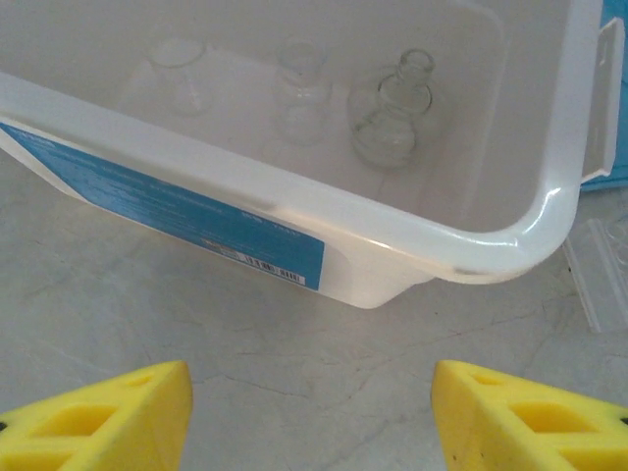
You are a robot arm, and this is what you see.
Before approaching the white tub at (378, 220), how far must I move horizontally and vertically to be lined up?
right by 20 millimetres and up by 28 millimetres

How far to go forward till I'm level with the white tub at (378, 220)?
35 millimetres

